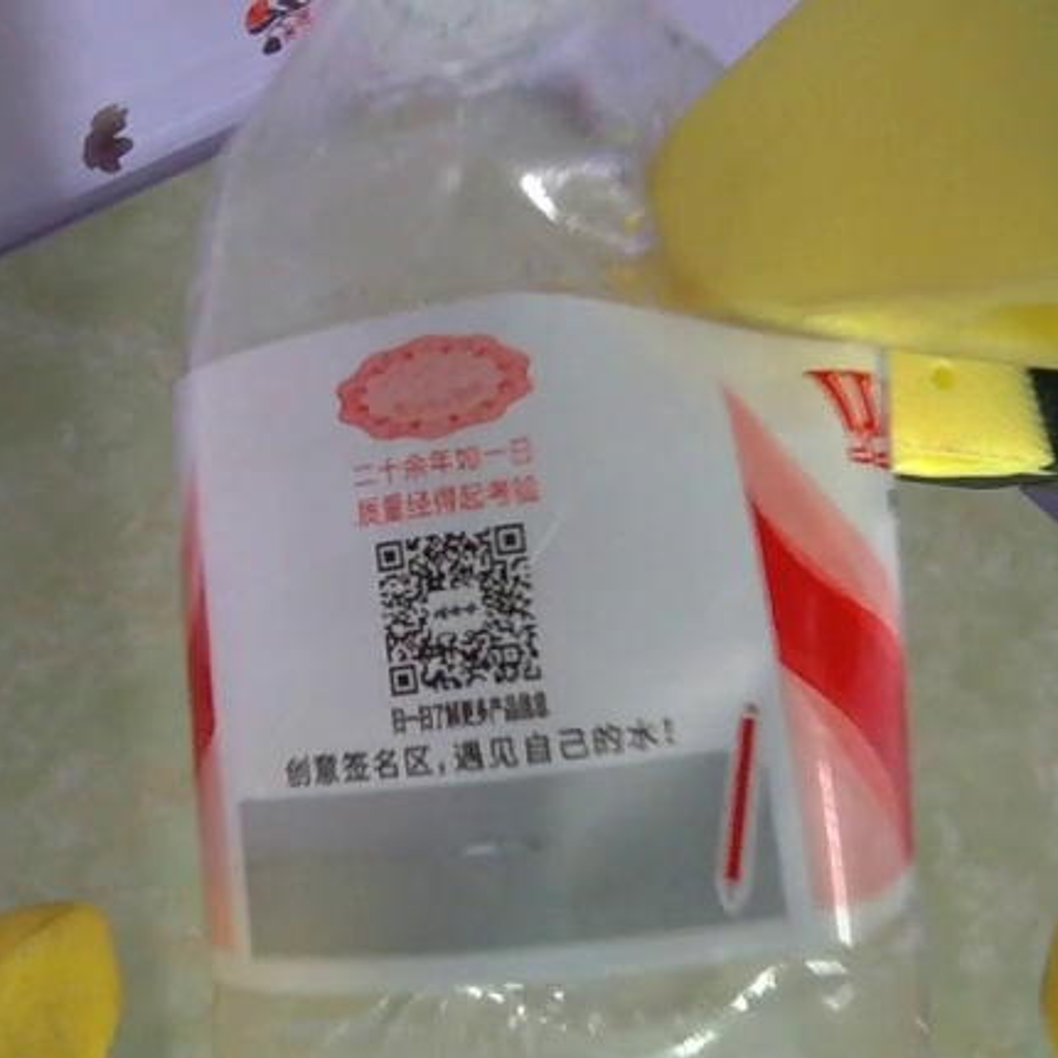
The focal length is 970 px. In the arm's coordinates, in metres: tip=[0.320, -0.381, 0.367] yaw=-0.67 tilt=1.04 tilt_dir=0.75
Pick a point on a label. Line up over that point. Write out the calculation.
Label: pixel (520, 668)
Where the gripper would land: (577, 891)
Error right in the picture ≈ -0.012 m
Error up in the picture ≈ 0.010 m
Picture right, in the arm's axes = (cos(yaw), sin(yaw)) = (cos(-0.67), sin(-0.67)) = (0.784, -0.621)
Picture up, in the arm's axes = (-sin(yaw), cos(yaw)) = (0.621, 0.784)
Move = error right · picture right + error up · picture up = -0.012 · (0.784, -0.621) + 0.010 · (0.621, 0.784) = (-0.003, 0.015) m
New position = tip + move = (0.320, -0.381) + (-0.003, 0.015) = (0.317, -0.366) m
Length of the move = √((-0.003)² + 0.015²) = 0.015 m
Lined up before moving (within 0.02 m)? 0.015 < 0.02, so yes
